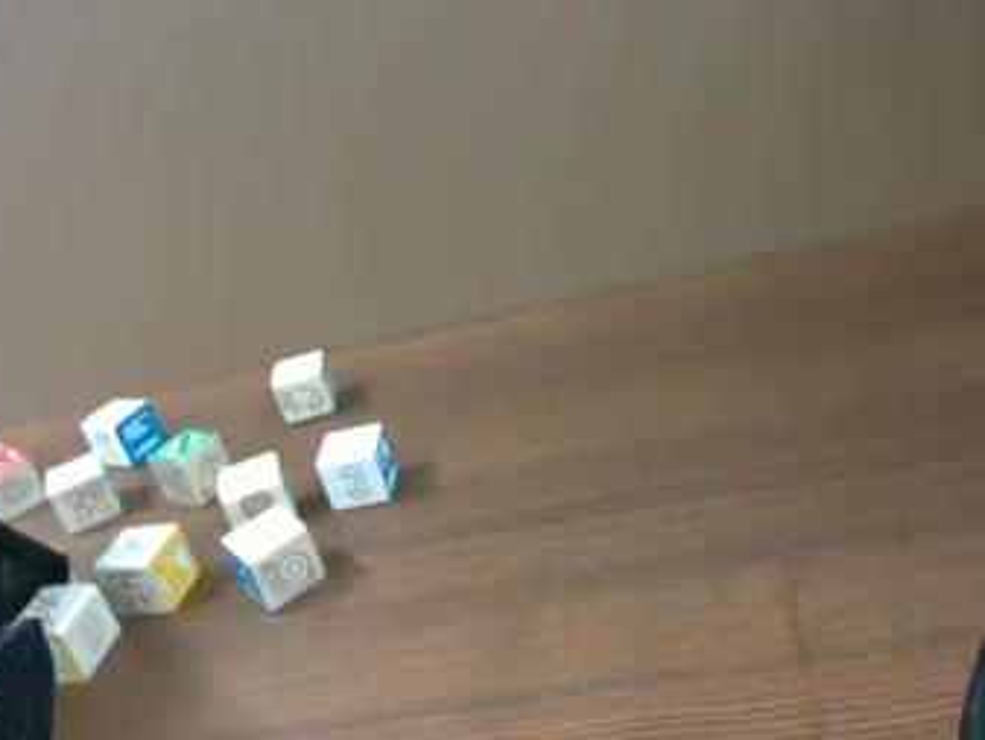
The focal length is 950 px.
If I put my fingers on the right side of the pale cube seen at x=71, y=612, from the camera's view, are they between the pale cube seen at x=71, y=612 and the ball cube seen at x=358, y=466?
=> yes
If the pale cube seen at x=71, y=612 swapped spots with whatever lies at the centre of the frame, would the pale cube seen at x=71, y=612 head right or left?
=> right
